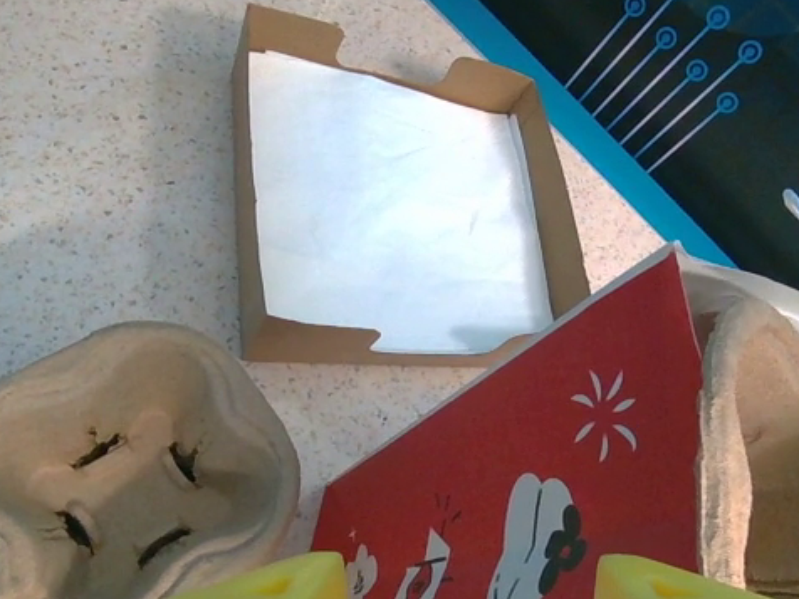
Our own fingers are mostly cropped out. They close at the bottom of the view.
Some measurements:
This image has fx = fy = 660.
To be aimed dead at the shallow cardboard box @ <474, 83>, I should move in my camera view up.
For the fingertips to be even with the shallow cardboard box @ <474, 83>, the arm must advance 441 mm.
